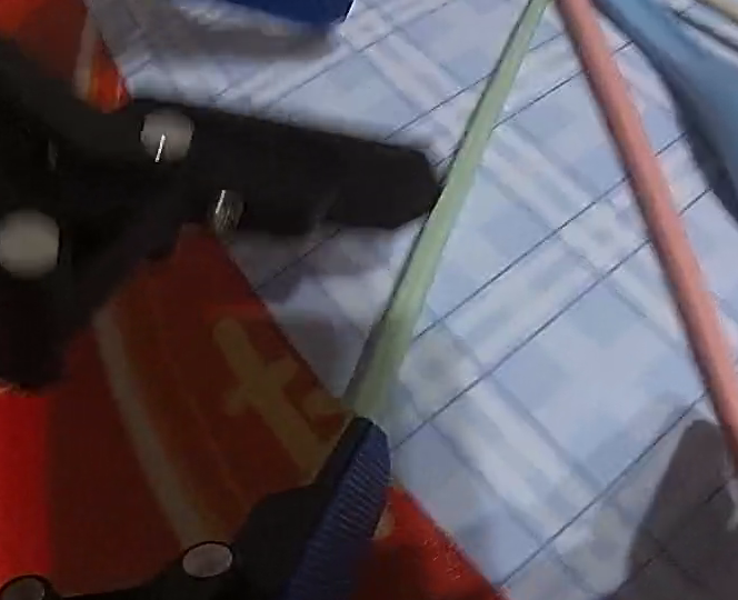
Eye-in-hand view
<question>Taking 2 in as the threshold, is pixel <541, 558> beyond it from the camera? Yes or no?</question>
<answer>Yes.</answer>
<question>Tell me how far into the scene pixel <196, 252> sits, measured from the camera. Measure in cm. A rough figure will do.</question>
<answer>Roughly 17 cm.</answer>
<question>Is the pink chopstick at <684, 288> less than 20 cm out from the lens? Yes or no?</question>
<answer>Yes.</answer>
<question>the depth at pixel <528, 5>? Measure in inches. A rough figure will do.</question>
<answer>I'd estimate 8 in.</answer>
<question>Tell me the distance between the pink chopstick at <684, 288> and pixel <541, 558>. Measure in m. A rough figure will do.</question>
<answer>They're about 0.07 m apart.</answer>
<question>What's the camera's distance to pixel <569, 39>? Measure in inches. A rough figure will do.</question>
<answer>Close to 7 in.</answer>
